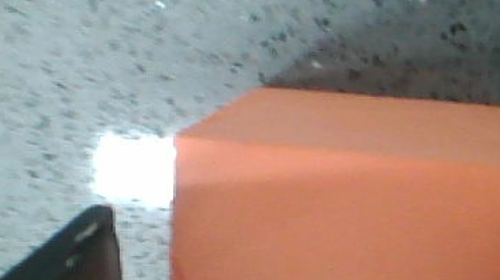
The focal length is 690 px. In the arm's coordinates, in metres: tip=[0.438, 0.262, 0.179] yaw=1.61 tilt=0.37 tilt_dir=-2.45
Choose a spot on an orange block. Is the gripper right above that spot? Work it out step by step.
Orange block: pixel (348, 227)
Where the gripper would land: (335, 254)
Gap right in the image ~ 0.002 m
Gap up in the image ~ 0.005 m
Image right, in the arm's axes = (cos(yaw), sin(yaw)) = (cos(1.61), sin(1.61)) = (-0.039, 0.999)
Image up, in the arm's axes = (-sin(yaw), cos(yaw)) = (-0.999, -0.039)
Move = gap right * image right + gap up * image up = 0.002 * (-0.039, 0.999) + 0.005 * (-0.999, -0.039) = (-0.005, 0.002) m
New position = tip + move = (0.438, 0.262) + (-0.005, 0.002) = (0.433, 0.264) m
Length of the move = sqrt((-0.005)**2 + 0.002**2) = 0.005 m
Lined up (within 0.02 m)? 0.005 < 0.02, so yes
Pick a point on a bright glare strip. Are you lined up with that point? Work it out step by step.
Bright glare strip: pixel (133, 163)
Where the gripper would land: (335, 254)
Gap right in the image ~ -0.068 m
Gap up in the image ~ 0.003 m
Image right, in the arm's axes = (cos(yaw), sin(yaw)) = (cos(1.61), sin(1.61)) = (-0.039, 0.999)
Image up, in the arm's axes = (-sin(yaw), cos(yaw)) = (-0.999, -0.039)
Move = gap right * image right + gap up * image up = -0.068 * (-0.039, 0.999) + 0.003 * (-0.999, -0.039) = (0.000, -0.068) m
New position = tip + move = (0.438, 0.262) + (0.000, -0.068) = (0.438, 0.194) m
Length of the move = sqrt(0.000**2 + (-0.068)**2) = 0.068 m
Lined up (within 0.02 m)? 0.068 >= 0.02, so no
